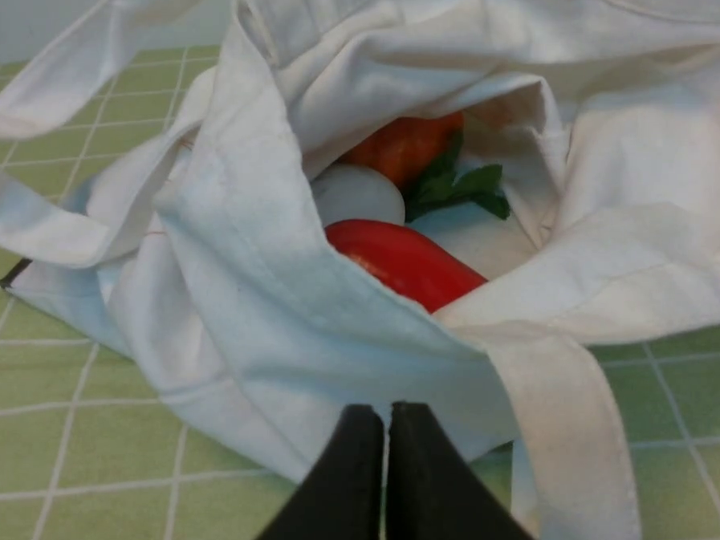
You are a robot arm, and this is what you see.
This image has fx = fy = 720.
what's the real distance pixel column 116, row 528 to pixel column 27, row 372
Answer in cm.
10.0 centimetres
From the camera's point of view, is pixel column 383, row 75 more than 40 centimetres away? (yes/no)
No
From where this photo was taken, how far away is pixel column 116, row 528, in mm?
276 millimetres
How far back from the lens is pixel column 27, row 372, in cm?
33.7 centimetres
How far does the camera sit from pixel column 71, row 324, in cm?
34.3 centimetres
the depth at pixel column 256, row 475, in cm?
28.9 centimetres
